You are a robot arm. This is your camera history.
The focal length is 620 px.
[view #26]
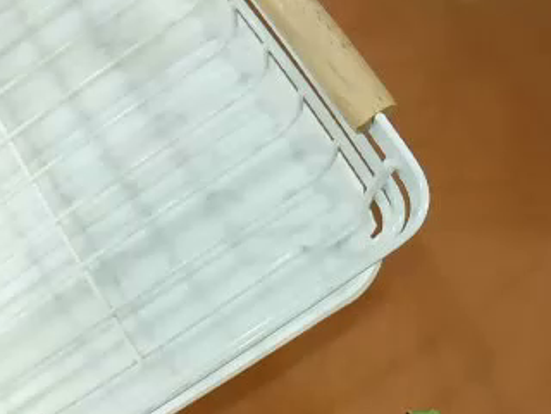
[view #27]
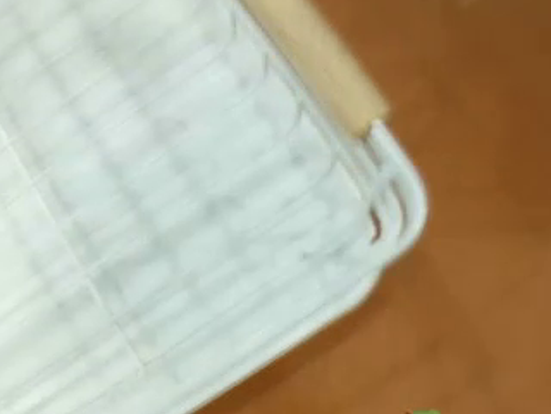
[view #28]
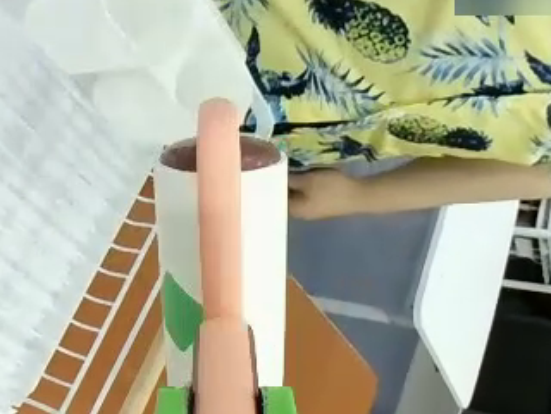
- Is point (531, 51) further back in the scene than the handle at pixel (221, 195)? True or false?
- true
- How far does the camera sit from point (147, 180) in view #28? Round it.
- 58 cm.
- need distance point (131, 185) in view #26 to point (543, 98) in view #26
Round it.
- About 21 cm.
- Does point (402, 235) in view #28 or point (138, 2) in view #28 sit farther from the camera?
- Point (402, 235) in view #28 sits farther back.
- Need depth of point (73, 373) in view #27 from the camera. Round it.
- Maybe 29 cm.
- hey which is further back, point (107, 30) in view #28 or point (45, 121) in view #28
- Point (45, 121) in view #28 is deeper.
